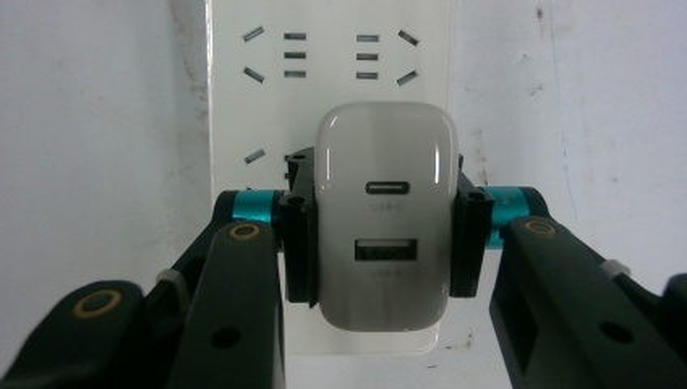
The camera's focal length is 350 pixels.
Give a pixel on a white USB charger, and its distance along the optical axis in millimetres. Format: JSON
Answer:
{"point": [383, 235], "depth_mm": 67}
